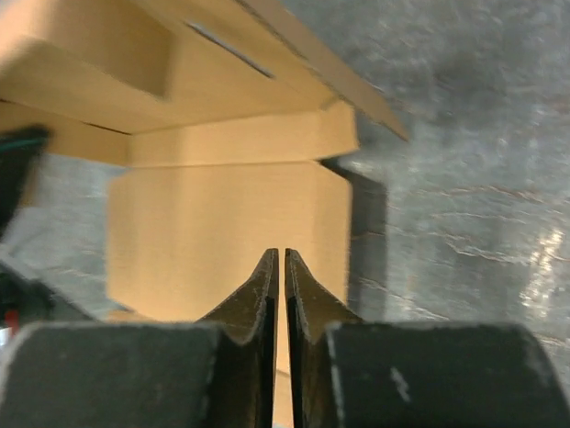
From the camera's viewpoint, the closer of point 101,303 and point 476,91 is point 476,91.
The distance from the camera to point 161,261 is 30.3 cm.
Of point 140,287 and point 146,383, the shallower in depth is point 146,383.
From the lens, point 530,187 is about 16.7 cm away.
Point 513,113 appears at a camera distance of 16.9 cm.
